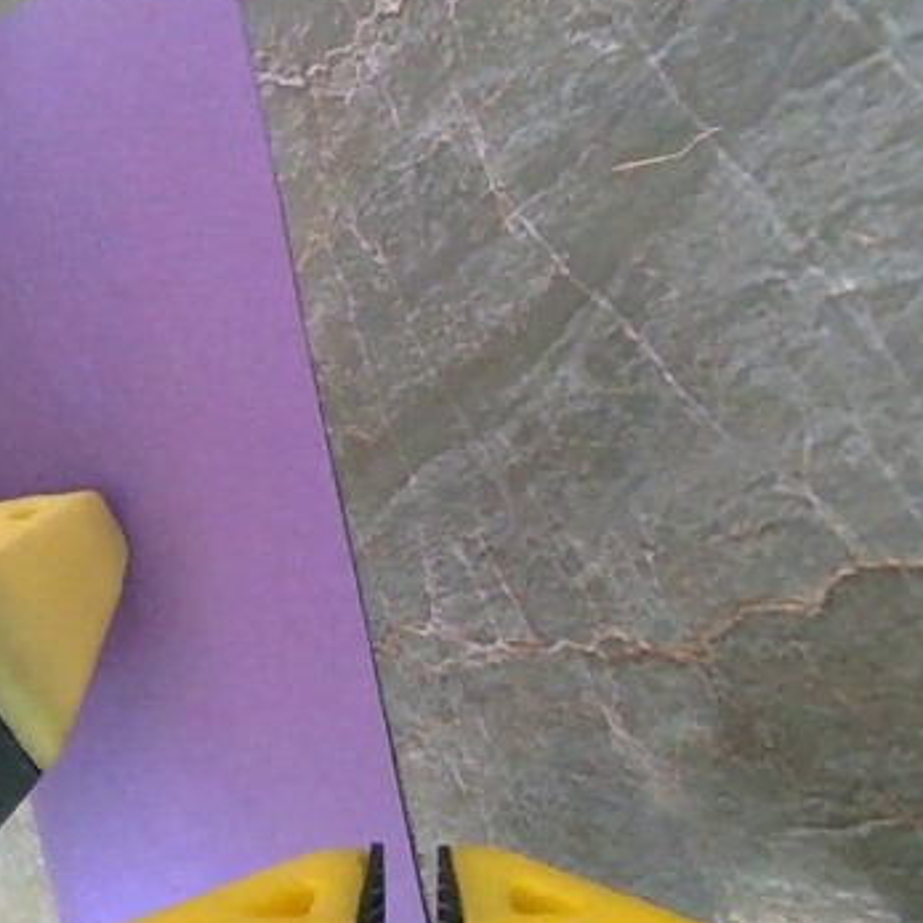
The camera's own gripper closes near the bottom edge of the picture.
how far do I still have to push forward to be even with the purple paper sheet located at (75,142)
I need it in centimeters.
Approx. 10.1 centimeters.
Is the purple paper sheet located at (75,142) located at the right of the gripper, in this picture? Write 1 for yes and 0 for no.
0
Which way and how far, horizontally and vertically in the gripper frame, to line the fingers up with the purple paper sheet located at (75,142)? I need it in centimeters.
Left: 5.2 centimeters; up: 5.3 centimeters.
